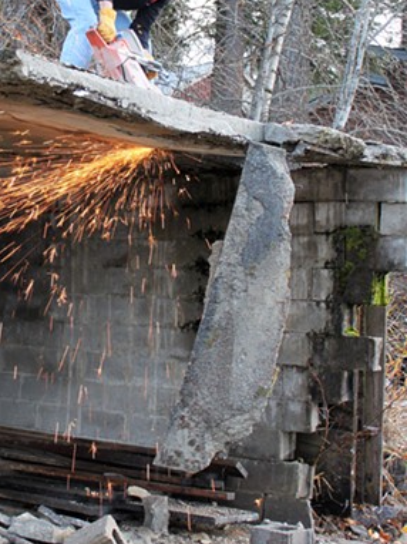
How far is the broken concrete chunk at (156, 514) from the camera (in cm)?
668.8
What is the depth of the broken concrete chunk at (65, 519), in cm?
619.1
